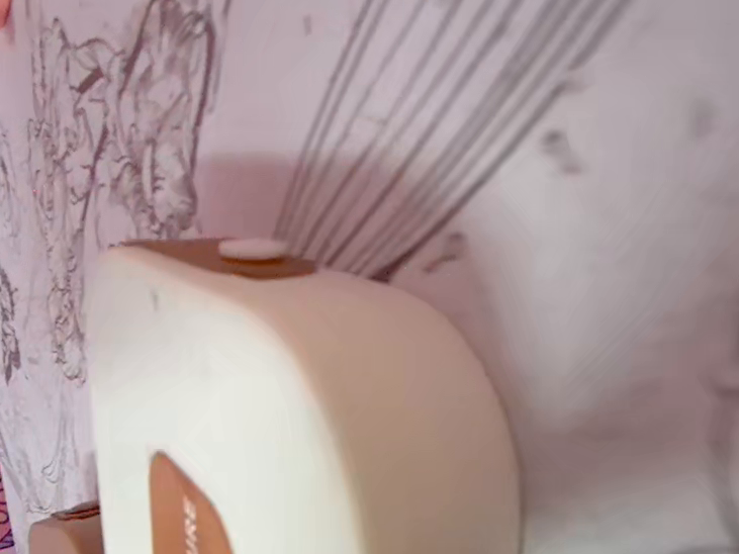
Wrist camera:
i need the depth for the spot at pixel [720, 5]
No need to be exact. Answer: 7 cm.
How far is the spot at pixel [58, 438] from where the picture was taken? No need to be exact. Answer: 32 cm.
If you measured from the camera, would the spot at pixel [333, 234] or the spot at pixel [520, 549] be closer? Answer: The spot at pixel [520, 549].
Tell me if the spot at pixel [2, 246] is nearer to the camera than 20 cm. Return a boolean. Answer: False
